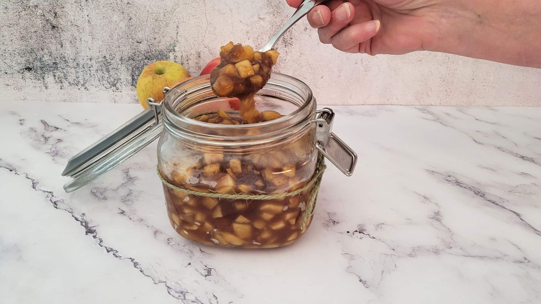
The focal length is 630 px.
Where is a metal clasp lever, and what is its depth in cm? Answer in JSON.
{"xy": [332, 143], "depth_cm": 42.7}
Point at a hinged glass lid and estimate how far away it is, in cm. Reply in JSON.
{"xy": [115, 147], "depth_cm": 45.7}
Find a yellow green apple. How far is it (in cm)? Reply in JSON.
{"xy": [158, 80], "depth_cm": 60.3}
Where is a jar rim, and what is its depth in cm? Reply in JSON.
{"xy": [236, 131], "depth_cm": 38.6}
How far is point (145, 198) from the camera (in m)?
0.489
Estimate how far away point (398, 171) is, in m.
0.529
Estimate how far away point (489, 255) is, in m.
0.434
